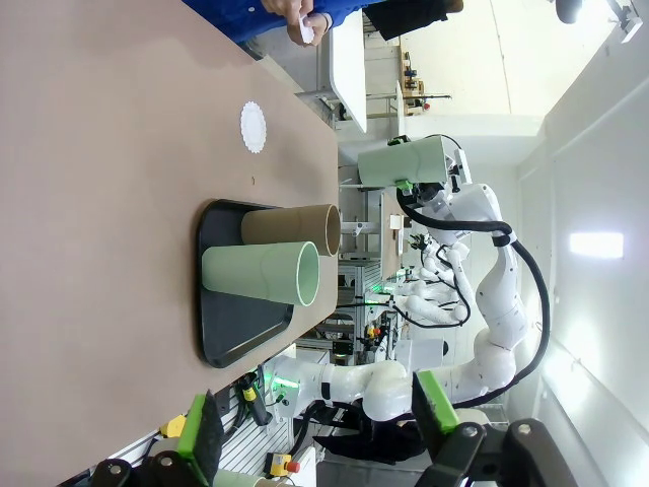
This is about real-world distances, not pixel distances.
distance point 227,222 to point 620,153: 10.0 feet
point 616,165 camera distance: 7.3 feet
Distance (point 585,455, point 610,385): 2.4 feet
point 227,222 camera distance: 1.9 feet
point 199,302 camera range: 1.7 feet
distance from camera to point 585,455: 7.3 feet
